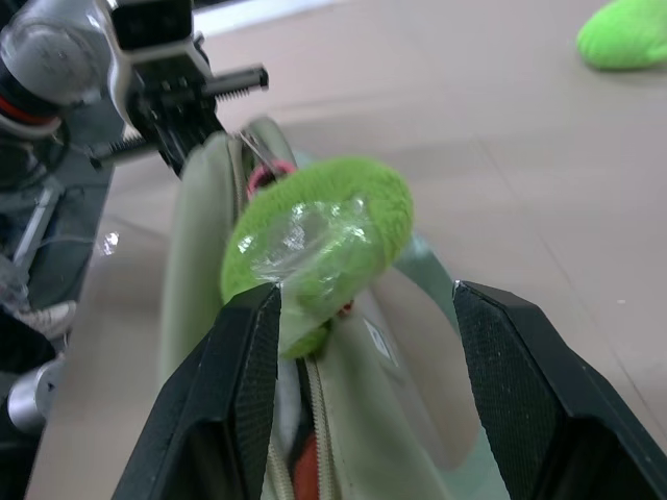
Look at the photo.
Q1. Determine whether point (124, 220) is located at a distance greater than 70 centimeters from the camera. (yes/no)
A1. no

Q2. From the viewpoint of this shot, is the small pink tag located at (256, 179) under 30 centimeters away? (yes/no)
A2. yes

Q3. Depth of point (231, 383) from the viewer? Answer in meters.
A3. 0.064 meters

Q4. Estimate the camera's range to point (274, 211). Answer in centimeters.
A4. 12.5 centimeters

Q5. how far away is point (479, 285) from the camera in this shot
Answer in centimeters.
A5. 9.7 centimeters

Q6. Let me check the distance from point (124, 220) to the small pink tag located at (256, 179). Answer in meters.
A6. 0.307 meters

